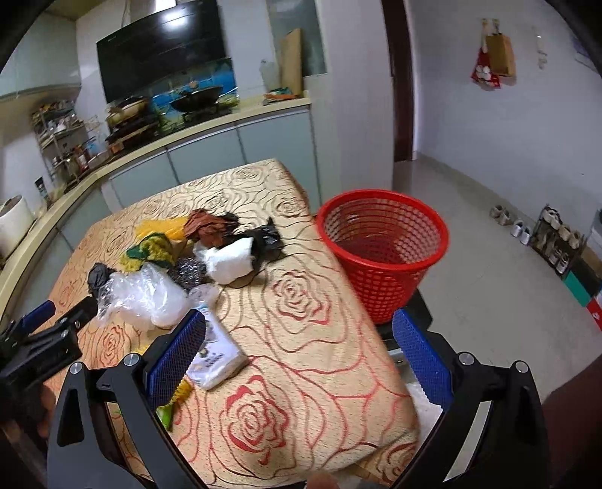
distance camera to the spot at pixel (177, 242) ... 0.28m
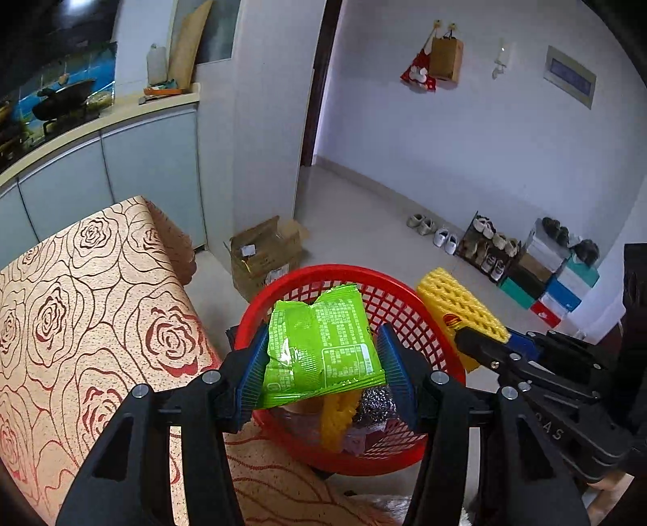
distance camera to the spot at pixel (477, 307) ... 0.15m
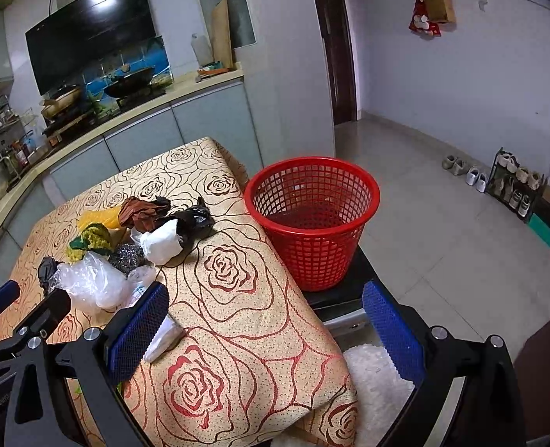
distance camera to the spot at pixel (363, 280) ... 0.44m
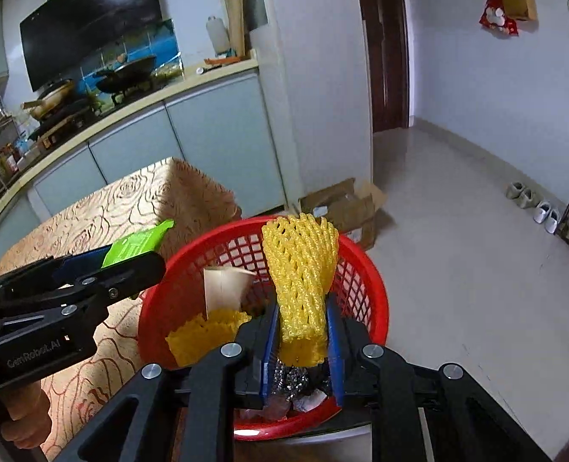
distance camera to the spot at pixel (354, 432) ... 0.30m
